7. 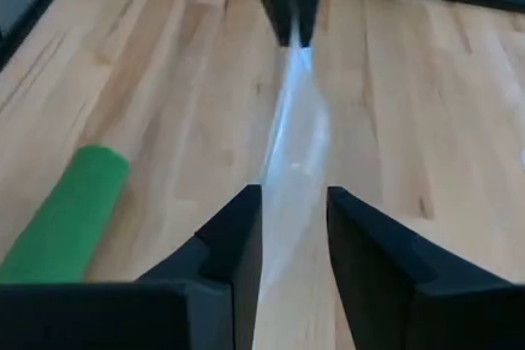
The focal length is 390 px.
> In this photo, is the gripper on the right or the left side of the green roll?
Right.
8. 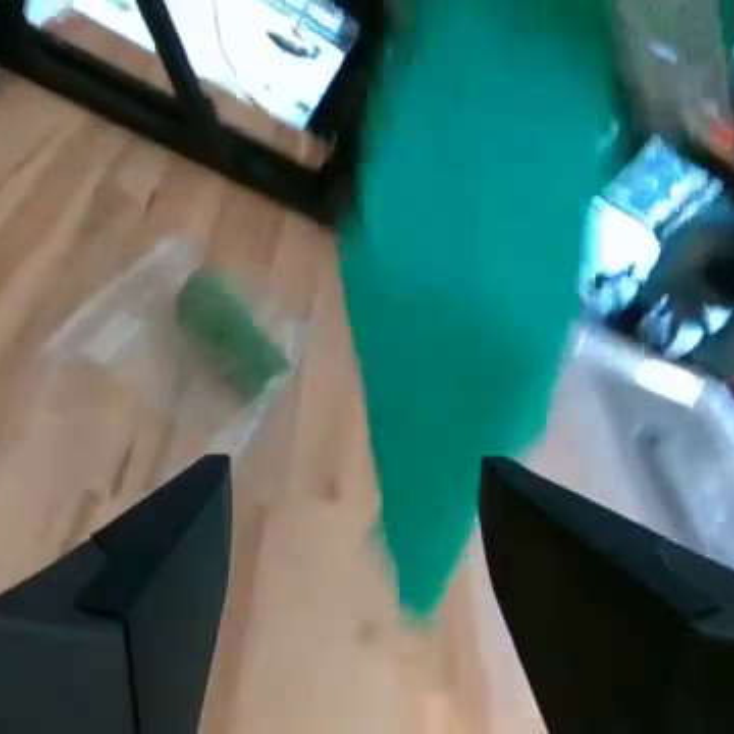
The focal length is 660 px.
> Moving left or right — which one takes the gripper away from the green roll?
Right.
